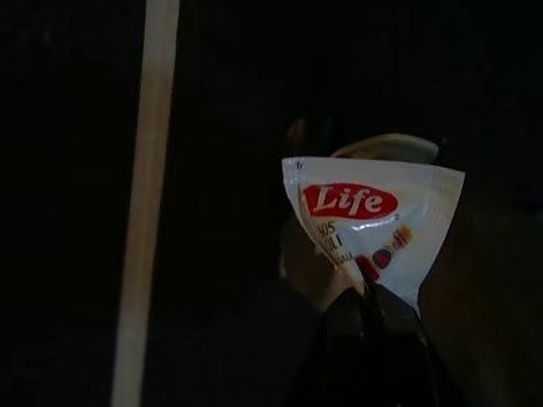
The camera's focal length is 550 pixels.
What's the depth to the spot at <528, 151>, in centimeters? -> approx. 57.7 cm
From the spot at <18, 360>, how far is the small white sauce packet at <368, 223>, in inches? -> approx. 21.2 in
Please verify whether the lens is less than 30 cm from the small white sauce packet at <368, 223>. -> yes
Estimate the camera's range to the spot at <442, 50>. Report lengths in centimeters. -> approx. 55.8 cm
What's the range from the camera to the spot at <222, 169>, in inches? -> approx. 21.4 in
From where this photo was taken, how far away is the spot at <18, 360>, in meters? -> approx. 0.555 m
